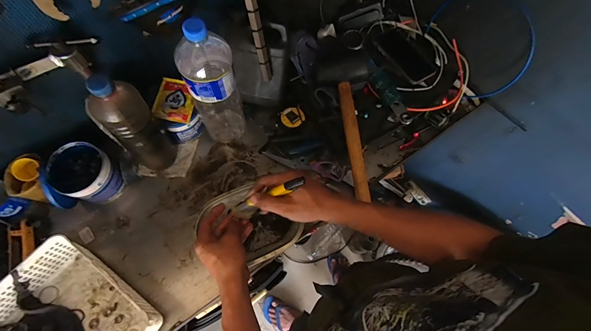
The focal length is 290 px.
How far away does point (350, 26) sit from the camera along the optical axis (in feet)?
2.331

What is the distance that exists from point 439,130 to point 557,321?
21.32 inches

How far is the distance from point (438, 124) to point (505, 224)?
47.5 centimetres

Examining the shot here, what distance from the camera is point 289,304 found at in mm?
1345

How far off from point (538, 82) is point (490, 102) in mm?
109

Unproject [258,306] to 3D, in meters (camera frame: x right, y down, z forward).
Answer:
(-0.164, 0.630, 1.298)

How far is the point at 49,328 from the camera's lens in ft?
1.669

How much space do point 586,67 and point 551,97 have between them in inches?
3.51

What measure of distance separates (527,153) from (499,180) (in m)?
0.142

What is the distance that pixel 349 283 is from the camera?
1.734 feet

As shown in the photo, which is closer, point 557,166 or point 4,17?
point 4,17

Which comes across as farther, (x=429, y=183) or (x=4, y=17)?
(x=429, y=183)

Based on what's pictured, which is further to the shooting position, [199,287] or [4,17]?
[199,287]

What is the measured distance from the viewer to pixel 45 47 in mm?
418

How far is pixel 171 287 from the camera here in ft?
1.841

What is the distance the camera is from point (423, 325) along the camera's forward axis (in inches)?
10.69

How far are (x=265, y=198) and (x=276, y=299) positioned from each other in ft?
3.453

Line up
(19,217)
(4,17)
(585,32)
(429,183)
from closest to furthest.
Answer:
(4,17)
(585,32)
(19,217)
(429,183)

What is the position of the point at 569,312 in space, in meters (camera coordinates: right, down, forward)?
(0.192, 0.103, 0.203)

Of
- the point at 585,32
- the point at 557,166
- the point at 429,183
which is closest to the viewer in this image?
the point at 585,32

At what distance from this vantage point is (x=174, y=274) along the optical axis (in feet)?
1.861

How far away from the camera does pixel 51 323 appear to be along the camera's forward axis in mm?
512

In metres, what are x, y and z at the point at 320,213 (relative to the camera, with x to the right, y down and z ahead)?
(0.038, 0.073, 0.446)
